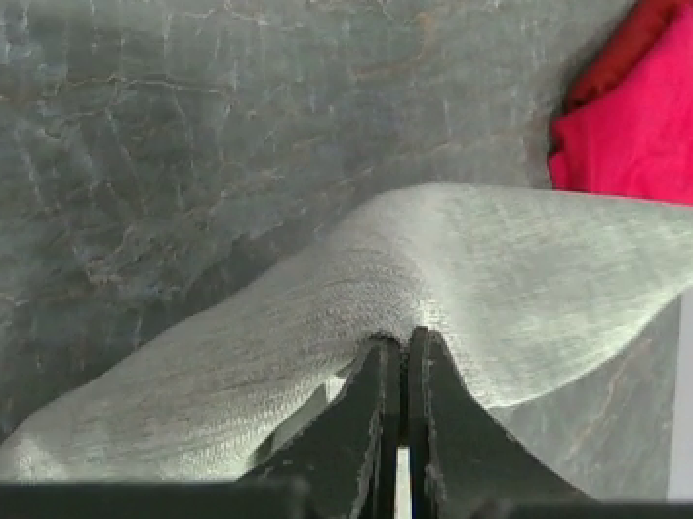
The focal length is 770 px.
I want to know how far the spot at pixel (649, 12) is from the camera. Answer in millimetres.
The distance between the lens and the spot at pixel (649, 12) is 617 millimetres.
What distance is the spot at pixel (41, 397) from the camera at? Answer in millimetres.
From the viewpoint of this photo, the spot at pixel (41, 397) is 281 millimetres away.
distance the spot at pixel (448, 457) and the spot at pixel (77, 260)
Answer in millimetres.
The 3D distance between the spot at pixel (448, 457) and the spot at pixel (77, 260) comes to 229 millimetres.
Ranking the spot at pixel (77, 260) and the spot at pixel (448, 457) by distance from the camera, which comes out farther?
Of the spot at pixel (77, 260) and the spot at pixel (448, 457), the one farther from the camera is the spot at pixel (77, 260).
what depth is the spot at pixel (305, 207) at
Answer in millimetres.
The spot at pixel (305, 207) is at a depth of 368 millimetres.
